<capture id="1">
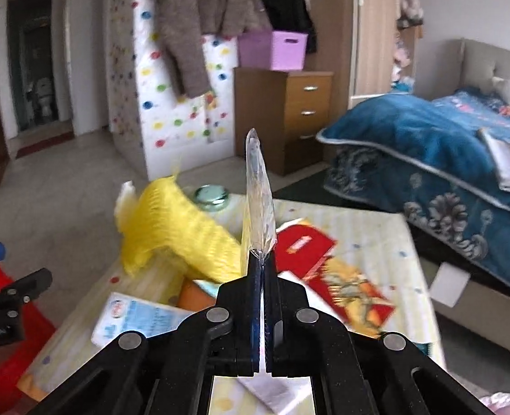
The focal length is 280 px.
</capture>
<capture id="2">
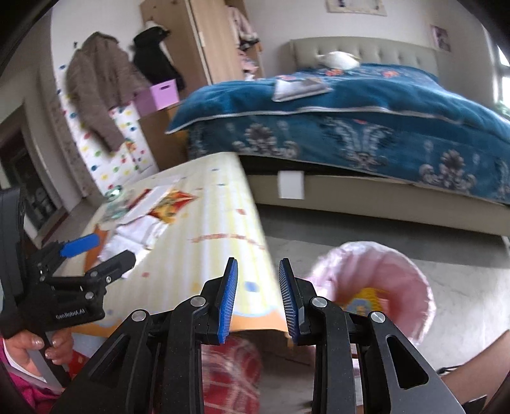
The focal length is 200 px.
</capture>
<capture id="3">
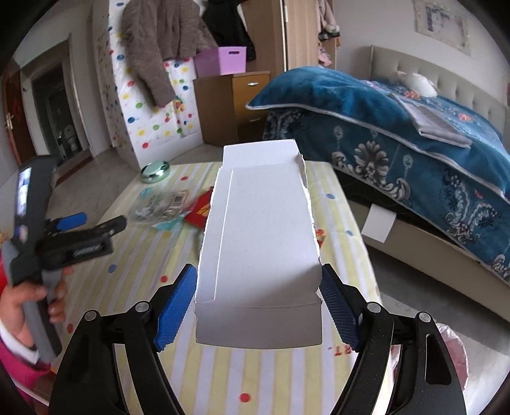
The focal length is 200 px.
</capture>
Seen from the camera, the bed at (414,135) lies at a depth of 0.28 m.
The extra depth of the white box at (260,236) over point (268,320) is 0.03 m.
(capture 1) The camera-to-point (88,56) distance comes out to 2.18 m.
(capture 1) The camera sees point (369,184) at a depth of 0.64 m.
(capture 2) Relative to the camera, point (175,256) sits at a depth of 0.26 m.
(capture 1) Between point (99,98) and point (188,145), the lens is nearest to point (188,145).
